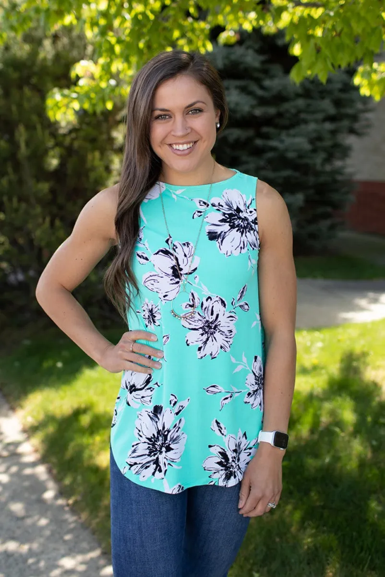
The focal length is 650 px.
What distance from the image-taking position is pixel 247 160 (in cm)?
1064

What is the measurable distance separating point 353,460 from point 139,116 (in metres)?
2.63

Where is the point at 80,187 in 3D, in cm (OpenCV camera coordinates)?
(-113, -102, 658)

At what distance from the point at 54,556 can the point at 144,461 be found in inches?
69.8

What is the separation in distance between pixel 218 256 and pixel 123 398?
1.61 feet

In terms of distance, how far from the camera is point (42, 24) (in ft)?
13.9

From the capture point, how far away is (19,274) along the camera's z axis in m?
6.68

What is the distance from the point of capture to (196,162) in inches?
70.9

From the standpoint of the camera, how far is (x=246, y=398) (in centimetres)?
179

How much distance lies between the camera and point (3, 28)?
4844 millimetres

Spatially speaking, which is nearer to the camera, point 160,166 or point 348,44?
point 160,166

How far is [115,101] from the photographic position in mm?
6227

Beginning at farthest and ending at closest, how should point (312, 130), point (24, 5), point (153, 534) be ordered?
point (312, 130)
point (24, 5)
point (153, 534)

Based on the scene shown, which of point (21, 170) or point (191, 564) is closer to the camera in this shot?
point (191, 564)

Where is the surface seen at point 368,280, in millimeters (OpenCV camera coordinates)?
(2652, -123, 9773)

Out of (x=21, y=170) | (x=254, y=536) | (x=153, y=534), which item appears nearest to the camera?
(x=153, y=534)

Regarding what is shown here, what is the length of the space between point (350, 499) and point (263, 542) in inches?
22.2

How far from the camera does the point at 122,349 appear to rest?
6.03 feet

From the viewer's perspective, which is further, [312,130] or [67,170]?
[312,130]

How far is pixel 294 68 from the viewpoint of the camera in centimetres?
354

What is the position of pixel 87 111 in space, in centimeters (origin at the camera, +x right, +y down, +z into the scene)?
(-104, -175, 641)

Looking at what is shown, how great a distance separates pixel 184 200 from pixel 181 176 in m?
0.09

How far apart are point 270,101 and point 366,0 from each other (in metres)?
7.61
